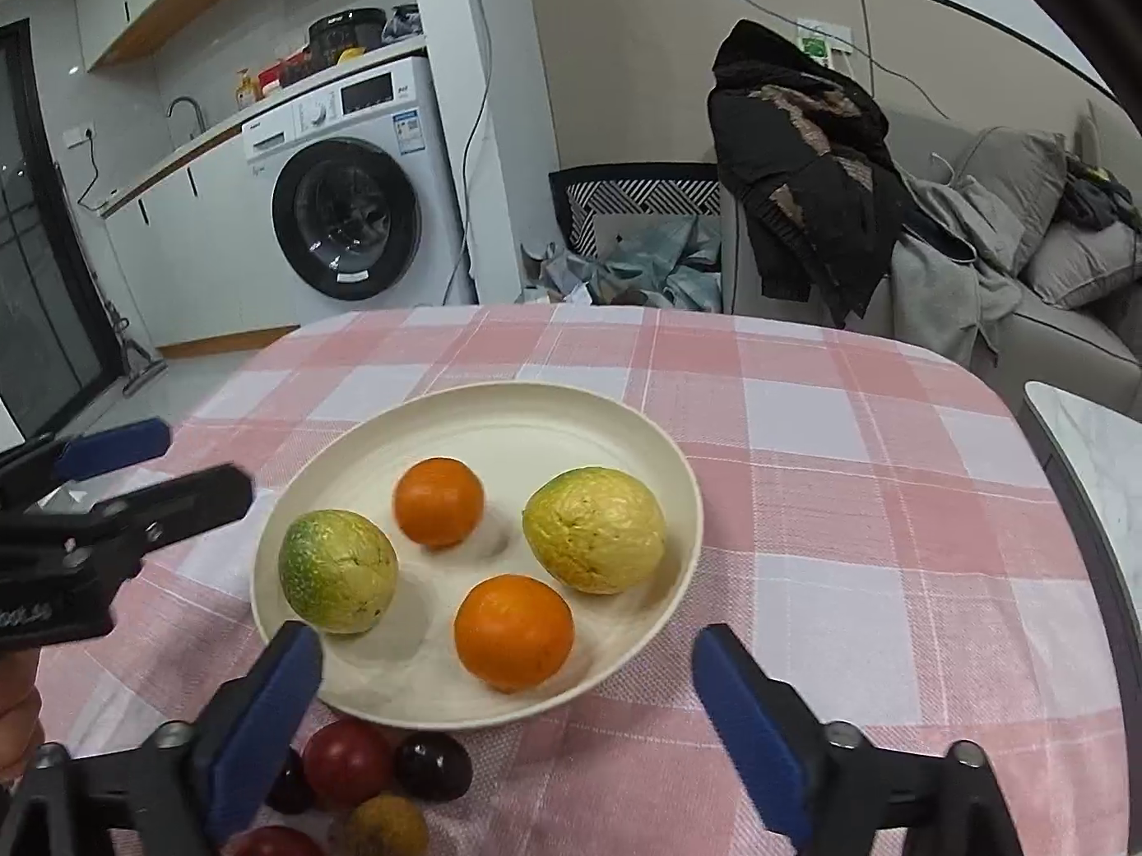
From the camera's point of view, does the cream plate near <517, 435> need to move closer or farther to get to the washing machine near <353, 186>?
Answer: farther
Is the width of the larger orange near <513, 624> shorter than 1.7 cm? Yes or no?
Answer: no
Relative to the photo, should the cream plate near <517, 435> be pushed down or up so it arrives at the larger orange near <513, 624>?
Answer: down
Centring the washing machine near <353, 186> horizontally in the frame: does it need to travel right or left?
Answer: right
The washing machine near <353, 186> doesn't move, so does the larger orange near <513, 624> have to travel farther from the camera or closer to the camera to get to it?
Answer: farther
